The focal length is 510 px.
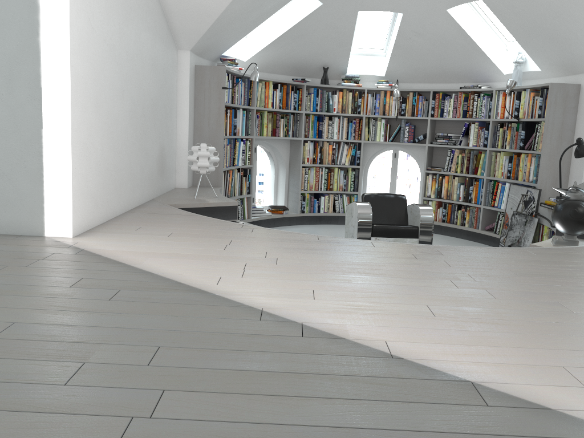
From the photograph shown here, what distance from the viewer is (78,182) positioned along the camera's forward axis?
10.0 ft

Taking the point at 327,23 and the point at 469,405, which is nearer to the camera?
the point at 469,405

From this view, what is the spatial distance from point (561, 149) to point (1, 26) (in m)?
5.55

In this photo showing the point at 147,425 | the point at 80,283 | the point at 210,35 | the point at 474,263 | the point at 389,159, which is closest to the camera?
the point at 147,425

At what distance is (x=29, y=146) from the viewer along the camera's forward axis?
2.93 meters

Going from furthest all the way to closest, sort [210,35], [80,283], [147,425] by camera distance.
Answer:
[210,35] → [80,283] → [147,425]

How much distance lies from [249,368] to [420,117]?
636cm

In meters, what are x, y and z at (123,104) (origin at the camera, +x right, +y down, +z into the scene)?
(-1.26, -0.74, 3.77)

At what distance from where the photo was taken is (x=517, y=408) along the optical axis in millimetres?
1338

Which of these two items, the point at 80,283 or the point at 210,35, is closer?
the point at 80,283

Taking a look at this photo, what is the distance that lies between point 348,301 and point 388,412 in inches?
32.7

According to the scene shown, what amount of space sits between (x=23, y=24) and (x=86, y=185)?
0.97 meters

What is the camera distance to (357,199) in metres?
7.67

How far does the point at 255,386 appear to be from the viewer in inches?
54.4

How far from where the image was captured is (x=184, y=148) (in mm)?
5524

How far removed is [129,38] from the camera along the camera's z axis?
384 cm

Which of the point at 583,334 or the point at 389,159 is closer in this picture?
the point at 583,334

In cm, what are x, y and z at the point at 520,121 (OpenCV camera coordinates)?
(280, -101, 619)

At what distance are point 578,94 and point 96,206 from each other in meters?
5.23

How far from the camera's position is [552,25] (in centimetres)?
513

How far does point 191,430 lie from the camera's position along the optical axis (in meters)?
1.17

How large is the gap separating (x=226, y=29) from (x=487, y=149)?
370 centimetres

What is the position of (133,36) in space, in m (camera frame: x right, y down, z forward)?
(-1.23, -1.30, 3.91)
